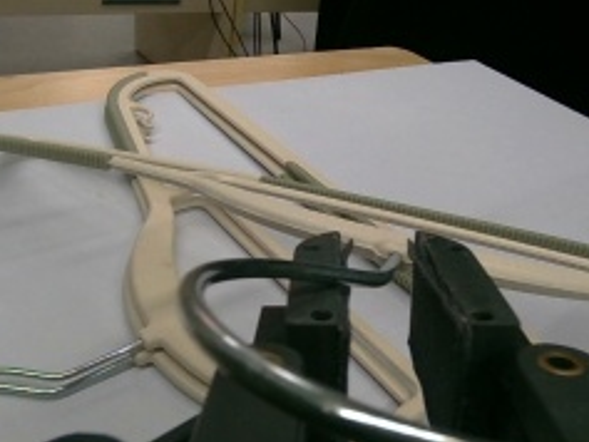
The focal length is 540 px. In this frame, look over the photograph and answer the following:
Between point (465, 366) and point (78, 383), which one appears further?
point (78, 383)

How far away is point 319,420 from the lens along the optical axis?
0.199ft

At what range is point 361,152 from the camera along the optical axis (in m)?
0.35

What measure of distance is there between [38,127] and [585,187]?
35.1 cm

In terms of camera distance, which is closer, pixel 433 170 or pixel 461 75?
pixel 433 170

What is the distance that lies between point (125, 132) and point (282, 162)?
0.09 meters

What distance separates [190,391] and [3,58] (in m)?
1.91

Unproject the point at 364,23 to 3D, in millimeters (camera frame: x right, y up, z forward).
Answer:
(177, 495, 1370)

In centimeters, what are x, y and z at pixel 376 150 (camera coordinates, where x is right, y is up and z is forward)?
(5.4, 4.6, 35.6)

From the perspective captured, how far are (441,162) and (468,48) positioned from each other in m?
0.92

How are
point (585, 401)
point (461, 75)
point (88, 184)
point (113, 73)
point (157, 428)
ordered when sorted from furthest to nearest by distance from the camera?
point (461, 75) > point (113, 73) > point (88, 184) > point (157, 428) > point (585, 401)

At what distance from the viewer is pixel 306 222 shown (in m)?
0.24

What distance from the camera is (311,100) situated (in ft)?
1.33

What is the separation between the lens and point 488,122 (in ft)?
1.42

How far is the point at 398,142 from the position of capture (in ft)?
1.22

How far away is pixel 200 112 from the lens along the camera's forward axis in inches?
13.91

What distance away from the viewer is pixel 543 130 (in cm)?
44.2

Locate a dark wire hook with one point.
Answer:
[292, 276]
